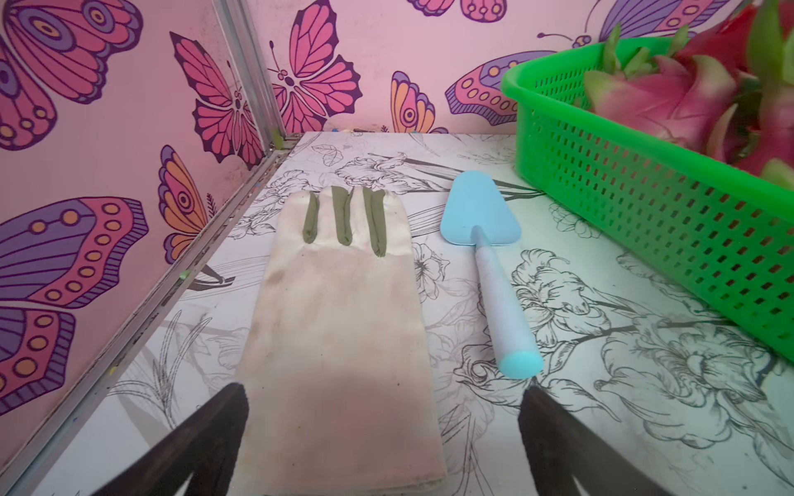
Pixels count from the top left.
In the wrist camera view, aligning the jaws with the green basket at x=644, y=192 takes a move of 0.19 m right and 0.03 m up.
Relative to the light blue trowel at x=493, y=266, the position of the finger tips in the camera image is lower.
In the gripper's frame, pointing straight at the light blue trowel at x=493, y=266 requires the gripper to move down.
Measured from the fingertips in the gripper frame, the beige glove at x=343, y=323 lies 0.03 m left, 0.06 m down and 0.10 m forward.
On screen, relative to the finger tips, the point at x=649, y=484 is lower.
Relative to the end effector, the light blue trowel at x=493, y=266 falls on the right.
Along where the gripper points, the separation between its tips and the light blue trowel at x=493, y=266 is 0.13 m.
